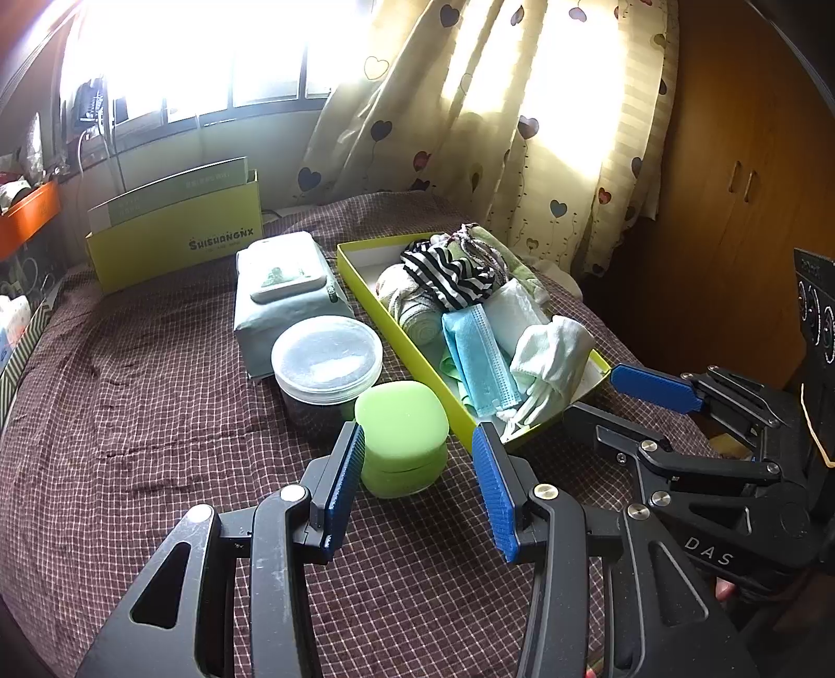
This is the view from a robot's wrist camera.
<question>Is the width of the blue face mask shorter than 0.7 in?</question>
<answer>no</answer>
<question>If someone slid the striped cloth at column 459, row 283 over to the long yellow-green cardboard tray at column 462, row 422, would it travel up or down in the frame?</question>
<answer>down</answer>
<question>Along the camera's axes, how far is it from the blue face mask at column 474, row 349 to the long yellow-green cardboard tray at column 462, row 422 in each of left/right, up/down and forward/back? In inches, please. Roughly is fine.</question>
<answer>left by 0 in, down by 2 in and back by 1 in</answer>
